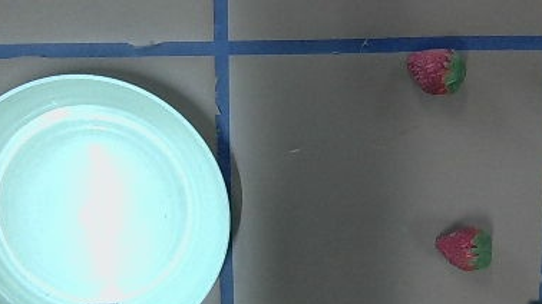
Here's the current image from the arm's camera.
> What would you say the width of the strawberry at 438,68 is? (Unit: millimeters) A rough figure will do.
35 mm
